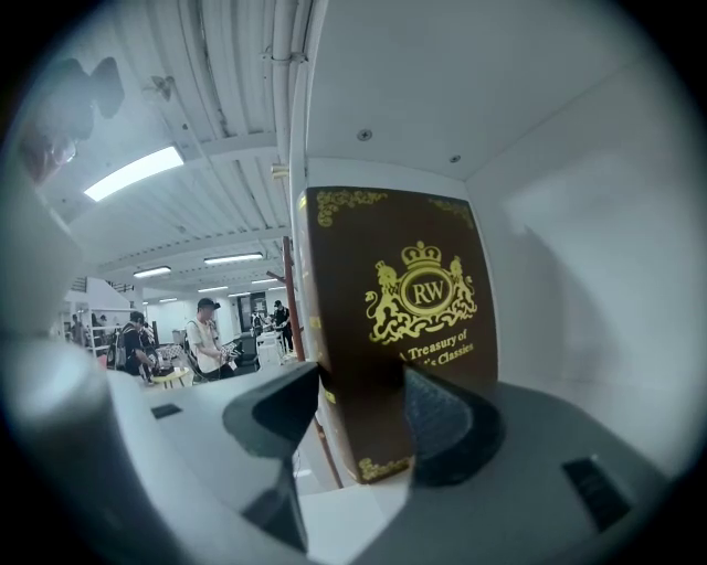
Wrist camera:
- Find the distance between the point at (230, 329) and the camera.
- Roughly 335 cm.
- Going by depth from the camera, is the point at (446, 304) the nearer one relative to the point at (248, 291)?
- yes
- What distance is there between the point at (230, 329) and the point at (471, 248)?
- They're about 465 cm apart.
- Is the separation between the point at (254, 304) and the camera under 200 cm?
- no
